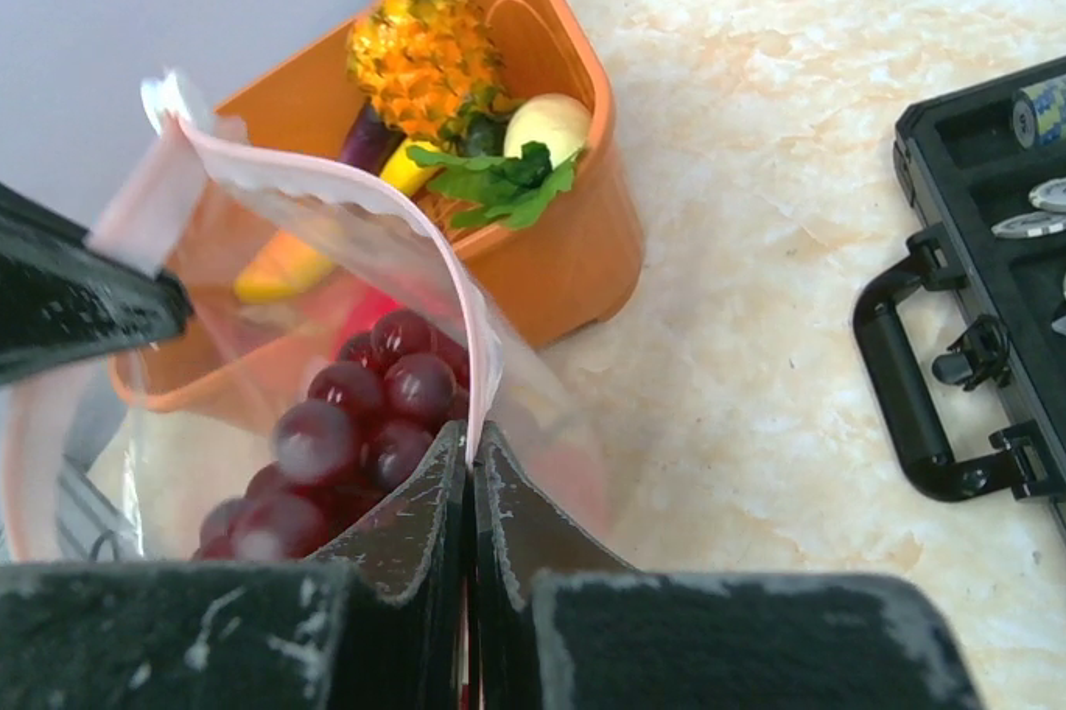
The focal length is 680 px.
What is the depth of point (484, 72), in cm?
46.3
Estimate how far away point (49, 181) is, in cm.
64.3
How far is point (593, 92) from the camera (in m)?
0.38
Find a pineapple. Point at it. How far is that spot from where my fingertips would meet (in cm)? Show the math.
Where the fingertips would meet: pixel (472, 433), depth: about 14.9 cm
Pineapple: pixel (424, 55), depth: about 43.7 cm
Forward = object depth - fingertip depth = 43.7 - 14.9 = 28.8 cm
Right of the fingertips: about -3.9 cm
Down from the fingertips: about -20.6 cm
Distance = sqrt(forward^2 + right^2 + down^2) = sqrt(28.8^2 + (-3.9)^2 + (-20.6)^2) = 35.6 cm
